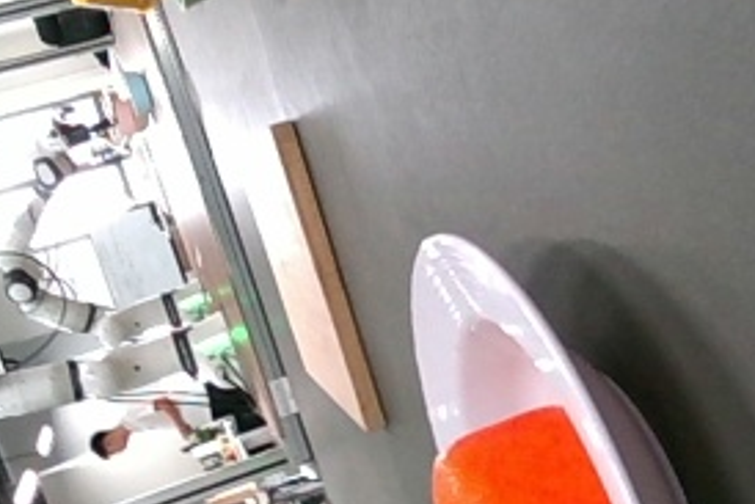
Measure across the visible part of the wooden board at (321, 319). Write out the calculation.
Real size ≈ 21.0 cm
Edges: (272, 161), (351, 416)
Size in pixels = √((351 - 272)² + (416 - 161)²) = 267 px
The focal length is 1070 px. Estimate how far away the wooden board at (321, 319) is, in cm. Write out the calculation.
Depth = focal length · real size / size in pixels = 1070 · 21.0 / 267 = 84.2 cm
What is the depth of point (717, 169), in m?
0.24
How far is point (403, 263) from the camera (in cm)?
57.2
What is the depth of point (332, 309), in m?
0.80
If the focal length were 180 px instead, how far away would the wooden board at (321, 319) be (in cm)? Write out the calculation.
Depth = focal length · real size / size in pixels = 180 · 21.0 / 267 = 14.2 cm
